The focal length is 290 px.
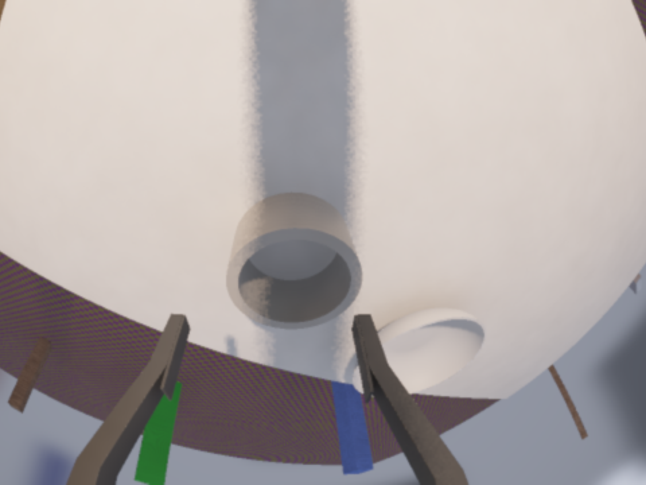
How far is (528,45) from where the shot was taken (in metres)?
0.151

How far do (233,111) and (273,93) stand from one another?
28mm

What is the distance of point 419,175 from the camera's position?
208 mm

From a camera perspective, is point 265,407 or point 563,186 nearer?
point 563,186

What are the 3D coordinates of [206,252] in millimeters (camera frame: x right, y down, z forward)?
(-95, 8, 223)

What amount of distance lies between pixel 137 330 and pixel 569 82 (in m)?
2.101

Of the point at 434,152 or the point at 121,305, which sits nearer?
the point at 434,152

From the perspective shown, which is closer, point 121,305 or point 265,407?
point 121,305

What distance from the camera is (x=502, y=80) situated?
168 millimetres

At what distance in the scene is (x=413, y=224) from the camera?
233 millimetres

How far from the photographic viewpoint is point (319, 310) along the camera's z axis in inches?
8.56

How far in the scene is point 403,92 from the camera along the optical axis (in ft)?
0.560

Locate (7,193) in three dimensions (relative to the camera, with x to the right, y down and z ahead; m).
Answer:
(-0.296, -0.048, 0.152)

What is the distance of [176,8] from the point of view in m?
0.118

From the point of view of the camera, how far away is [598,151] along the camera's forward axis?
0.211m

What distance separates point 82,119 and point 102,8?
0.269 ft

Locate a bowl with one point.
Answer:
[429,346]

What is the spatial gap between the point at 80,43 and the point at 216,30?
3.96 inches
